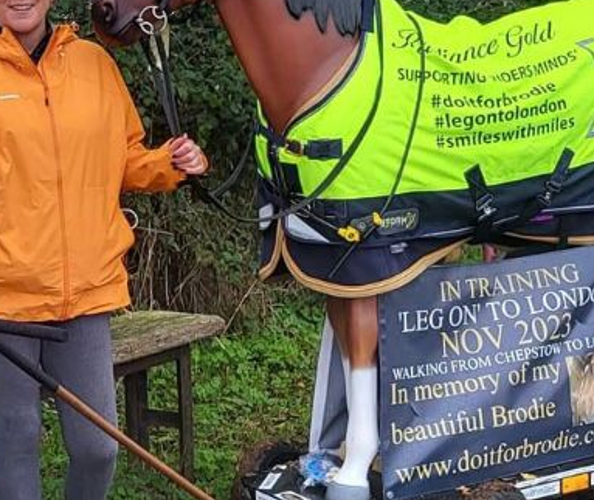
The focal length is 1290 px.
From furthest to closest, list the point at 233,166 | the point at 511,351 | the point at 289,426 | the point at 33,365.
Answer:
1. the point at 233,166
2. the point at 289,426
3. the point at 511,351
4. the point at 33,365

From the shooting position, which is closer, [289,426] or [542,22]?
[542,22]

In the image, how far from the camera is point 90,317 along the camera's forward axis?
3.86 metres

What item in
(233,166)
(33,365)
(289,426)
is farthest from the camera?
(233,166)

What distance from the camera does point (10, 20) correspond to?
3.69 m

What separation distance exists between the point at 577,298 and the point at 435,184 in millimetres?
762

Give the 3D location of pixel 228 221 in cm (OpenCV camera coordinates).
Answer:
(-36, -15, 673)

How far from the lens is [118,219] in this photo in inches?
154

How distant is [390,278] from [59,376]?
105 cm

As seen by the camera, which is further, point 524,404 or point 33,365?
point 524,404

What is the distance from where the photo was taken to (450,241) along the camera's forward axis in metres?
4.11

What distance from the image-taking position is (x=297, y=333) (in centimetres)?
681

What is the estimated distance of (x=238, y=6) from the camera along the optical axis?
3.85 metres

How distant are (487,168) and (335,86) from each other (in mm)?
579

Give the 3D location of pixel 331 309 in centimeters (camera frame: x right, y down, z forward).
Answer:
(11, 19, 422)

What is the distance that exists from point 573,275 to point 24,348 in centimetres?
186

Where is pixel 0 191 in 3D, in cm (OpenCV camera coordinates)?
(-83, -16, 364)

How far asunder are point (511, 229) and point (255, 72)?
3.35ft

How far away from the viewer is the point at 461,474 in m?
4.18

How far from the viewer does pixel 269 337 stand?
6.71 m

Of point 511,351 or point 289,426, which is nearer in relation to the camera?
point 511,351

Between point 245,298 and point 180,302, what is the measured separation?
344 millimetres

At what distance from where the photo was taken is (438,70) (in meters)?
4.05
